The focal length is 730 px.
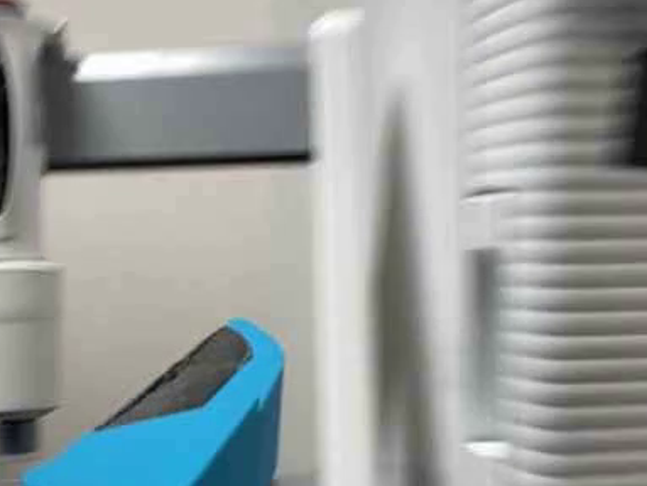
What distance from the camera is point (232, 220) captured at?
973 millimetres

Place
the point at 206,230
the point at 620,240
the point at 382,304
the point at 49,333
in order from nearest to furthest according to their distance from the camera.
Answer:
1. the point at 620,240
2. the point at 49,333
3. the point at 382,304
4. the point at 206,230

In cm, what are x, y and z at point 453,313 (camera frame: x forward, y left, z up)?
(28.2, -4.8, -2.6)

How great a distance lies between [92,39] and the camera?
39.61 inches

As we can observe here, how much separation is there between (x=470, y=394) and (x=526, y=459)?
33mm

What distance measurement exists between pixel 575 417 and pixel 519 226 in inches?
2.45

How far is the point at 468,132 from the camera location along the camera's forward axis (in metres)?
0.268

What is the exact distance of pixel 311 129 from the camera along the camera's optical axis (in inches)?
12.06

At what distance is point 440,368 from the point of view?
0.960 ft

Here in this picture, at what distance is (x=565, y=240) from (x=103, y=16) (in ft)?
2.991

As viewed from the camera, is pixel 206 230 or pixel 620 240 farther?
pixel 206 230

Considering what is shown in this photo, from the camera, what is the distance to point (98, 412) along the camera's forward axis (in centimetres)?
97.8

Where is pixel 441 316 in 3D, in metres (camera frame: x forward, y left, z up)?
(0.291, -0.045, -0.029)

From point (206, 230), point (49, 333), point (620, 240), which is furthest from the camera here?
point (206, 230)

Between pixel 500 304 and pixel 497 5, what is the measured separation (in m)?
0.098

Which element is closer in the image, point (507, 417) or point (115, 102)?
point (507, 417)

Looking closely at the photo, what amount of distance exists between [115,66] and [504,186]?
172mm

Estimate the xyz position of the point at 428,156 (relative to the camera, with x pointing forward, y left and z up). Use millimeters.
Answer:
(301, -41, 35)

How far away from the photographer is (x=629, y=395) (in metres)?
0.243

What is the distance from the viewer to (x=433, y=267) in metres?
0.297

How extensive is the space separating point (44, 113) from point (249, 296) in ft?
2.226

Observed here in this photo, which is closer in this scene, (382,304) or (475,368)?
(475,368)

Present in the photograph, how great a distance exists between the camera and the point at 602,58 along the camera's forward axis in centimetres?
23.9
